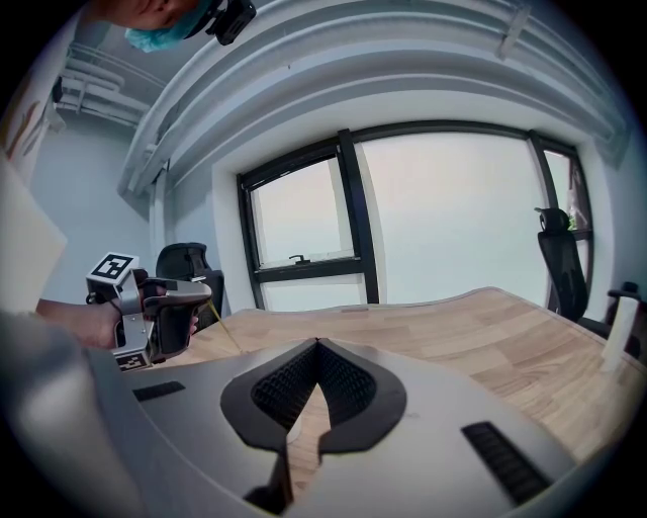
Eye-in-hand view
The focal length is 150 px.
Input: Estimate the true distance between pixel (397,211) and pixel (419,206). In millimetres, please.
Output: 140 mm
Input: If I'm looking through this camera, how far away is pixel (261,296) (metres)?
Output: 1.189 m
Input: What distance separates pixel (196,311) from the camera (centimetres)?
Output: 20.5 cm
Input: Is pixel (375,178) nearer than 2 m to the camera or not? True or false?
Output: true
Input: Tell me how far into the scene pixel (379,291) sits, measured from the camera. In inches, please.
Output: 35.4 in
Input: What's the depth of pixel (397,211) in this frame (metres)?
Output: 0.876 m
